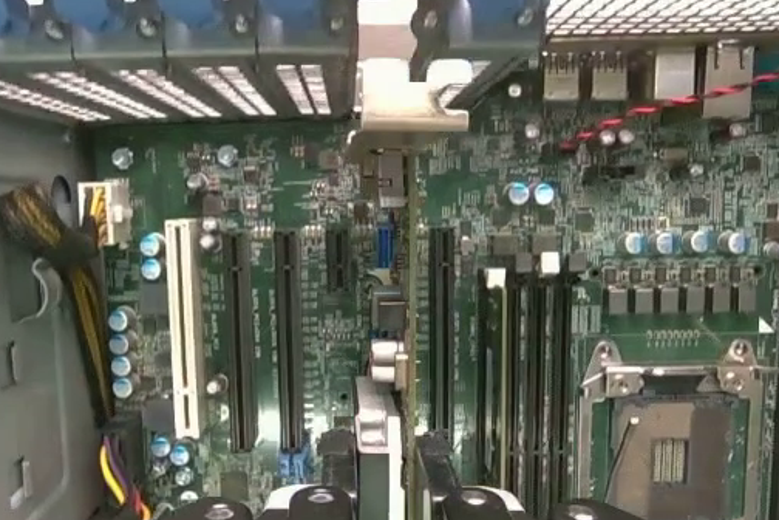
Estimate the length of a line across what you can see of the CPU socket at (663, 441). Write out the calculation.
True span ≈ 7.6 cm
Edge pixels: (581, 440), (761, 444)
Apparent span = √((761 - 581)² + (444 - 440)²) = 180 px
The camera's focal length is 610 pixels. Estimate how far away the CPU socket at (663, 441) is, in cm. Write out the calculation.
Depth = focal length × true span / apparent span = 610 × 7.6 / 180 = 25.8 cm
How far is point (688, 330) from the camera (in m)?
0.246
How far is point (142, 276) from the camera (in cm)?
24.0
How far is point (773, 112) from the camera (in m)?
0.238
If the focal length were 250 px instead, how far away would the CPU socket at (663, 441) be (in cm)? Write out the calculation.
Depth = focal length × true span / apparent span = 250 × 7.6 / 180 = 10.6 cm
